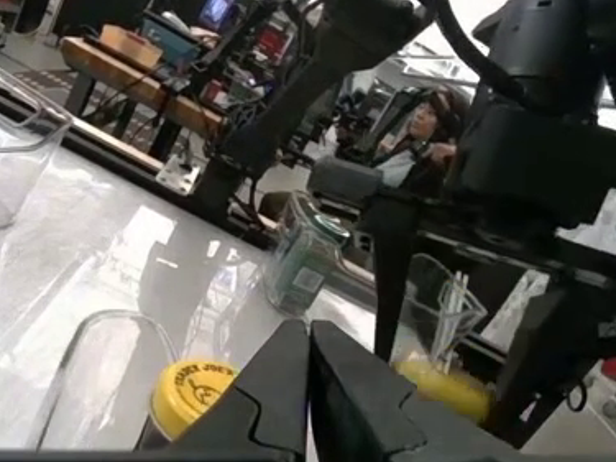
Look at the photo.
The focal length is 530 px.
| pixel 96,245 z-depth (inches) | 20.1 |
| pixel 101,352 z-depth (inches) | 14.6 |
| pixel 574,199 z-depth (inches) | 8.9 |
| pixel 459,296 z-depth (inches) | 30.9 |
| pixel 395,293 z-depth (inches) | 10.8 |
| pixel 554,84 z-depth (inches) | 10.0 |
